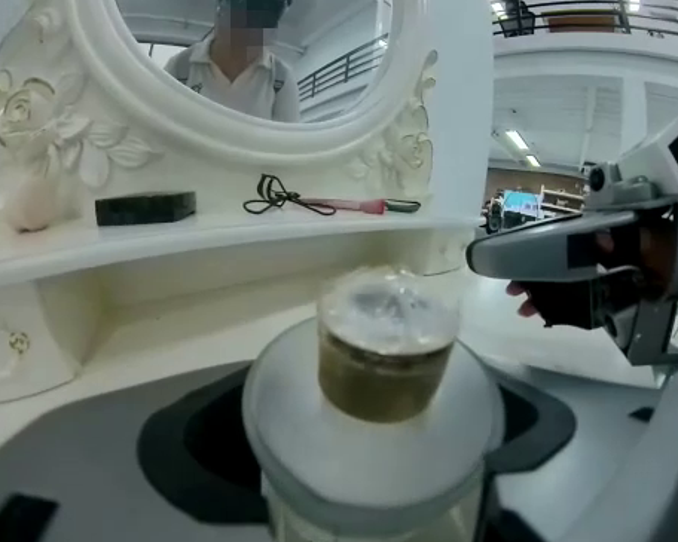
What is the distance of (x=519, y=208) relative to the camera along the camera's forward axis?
4.861 m

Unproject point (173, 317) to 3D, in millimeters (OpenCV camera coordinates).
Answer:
(-155, 45, 190)

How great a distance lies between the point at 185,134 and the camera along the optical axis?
0.165 meters

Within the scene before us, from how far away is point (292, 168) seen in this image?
24.5 centimetres

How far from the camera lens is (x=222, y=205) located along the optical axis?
0.219 meters

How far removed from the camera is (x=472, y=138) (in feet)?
1.743

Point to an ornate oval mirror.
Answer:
[260, 0]

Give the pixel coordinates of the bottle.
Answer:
(387, 366)

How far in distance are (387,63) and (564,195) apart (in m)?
7.376

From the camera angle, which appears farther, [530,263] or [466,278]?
[466,278]

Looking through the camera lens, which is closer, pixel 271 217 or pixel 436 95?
pixel 271 217

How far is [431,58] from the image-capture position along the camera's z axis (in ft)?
0.967

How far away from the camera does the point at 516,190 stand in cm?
484.1

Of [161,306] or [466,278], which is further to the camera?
[466,278]

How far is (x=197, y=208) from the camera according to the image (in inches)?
7.94

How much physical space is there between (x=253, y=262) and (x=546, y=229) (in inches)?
10.38

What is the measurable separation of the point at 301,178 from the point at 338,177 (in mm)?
59

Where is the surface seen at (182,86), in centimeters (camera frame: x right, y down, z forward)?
(-15.0, -16.2, 14.7)

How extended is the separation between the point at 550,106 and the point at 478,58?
3.194 metres
